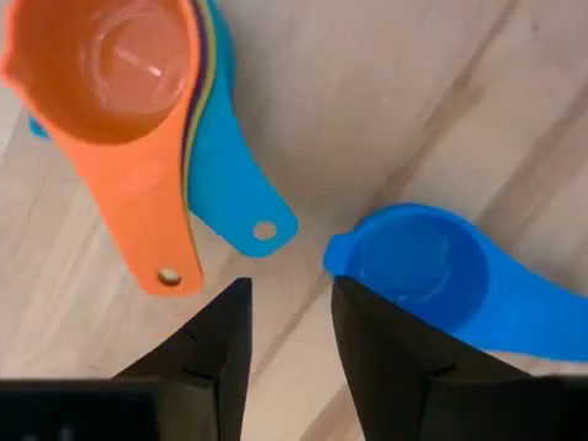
- Is the camera more than 40 cm away from the blue cup located at column 422, row 262? Yes or no?
- No
- Point column 352, row 203 — depth?
- 20.3 cm
- Which is nearest the camera out of point column 270, row 276 and point column 153, row 272?
- Point column 153, row 272
